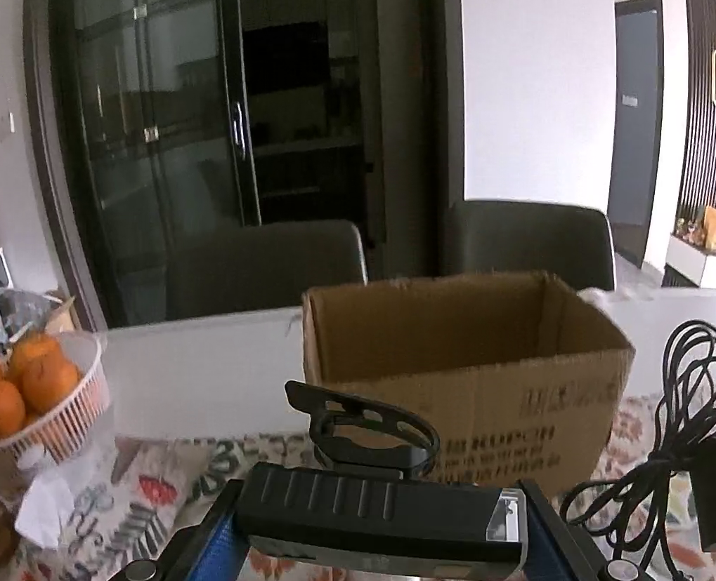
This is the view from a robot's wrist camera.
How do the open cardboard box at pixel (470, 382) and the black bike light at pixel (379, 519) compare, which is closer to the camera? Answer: I'd say the black bike light.
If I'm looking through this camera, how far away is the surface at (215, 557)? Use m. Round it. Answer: That's 0.08 metres.
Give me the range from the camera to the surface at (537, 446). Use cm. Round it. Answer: Depth: 28 centimetres.
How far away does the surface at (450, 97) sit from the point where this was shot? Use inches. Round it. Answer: Close to 52 inches.
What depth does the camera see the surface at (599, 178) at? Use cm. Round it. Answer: 144 centimetres, roughly.
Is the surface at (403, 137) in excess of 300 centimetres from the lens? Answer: Nope.
